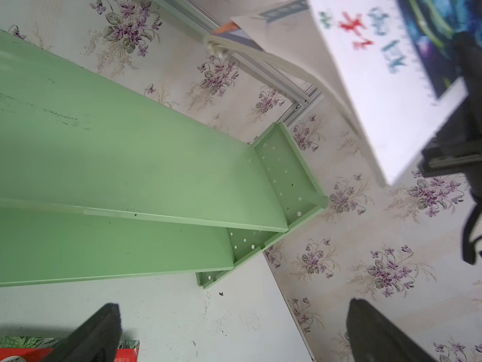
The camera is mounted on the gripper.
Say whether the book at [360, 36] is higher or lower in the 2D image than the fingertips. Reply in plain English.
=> The book at [360, 36] is higher in the 2D image.
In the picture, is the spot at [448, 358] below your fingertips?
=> Yes.
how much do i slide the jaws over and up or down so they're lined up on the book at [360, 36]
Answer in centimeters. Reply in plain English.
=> For a straight-on approach to the book at [360, 36], shift the end effector 7.0 cm right and 9.6 cm up.
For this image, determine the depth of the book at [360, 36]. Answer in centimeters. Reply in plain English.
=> Seen from the camera, the book at [360, 36] lies at a depth of 13.3 cm.
